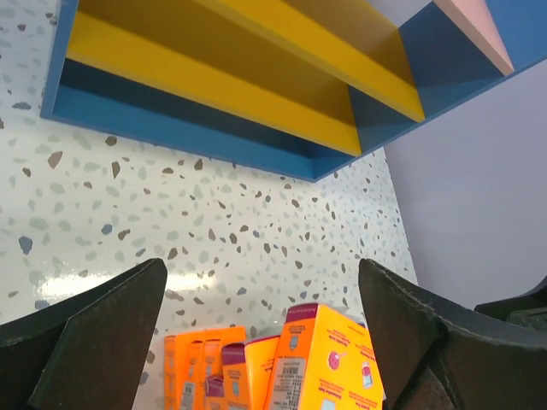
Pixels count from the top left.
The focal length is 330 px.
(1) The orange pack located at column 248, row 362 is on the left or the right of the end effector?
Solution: left
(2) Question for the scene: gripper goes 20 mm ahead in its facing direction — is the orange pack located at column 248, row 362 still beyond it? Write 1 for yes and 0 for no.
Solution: 0
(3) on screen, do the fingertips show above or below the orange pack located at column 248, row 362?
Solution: above
